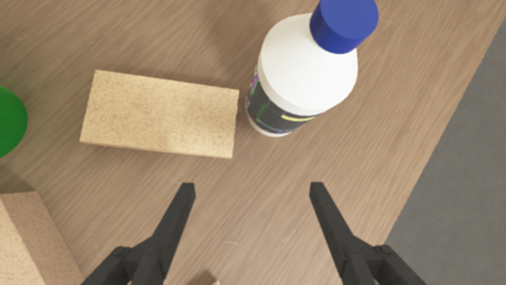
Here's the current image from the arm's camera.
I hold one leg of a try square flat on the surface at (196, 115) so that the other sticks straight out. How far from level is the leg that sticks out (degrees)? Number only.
90

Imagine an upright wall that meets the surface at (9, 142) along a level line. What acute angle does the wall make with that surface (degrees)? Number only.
6

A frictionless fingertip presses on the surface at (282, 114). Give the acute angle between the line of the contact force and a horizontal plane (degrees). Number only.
0

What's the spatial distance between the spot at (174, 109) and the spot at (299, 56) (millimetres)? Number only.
134

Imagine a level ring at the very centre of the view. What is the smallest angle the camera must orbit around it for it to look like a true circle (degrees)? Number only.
12

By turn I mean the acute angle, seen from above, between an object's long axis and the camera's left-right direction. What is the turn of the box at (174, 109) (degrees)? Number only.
5

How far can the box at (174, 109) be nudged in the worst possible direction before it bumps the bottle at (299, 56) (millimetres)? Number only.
9

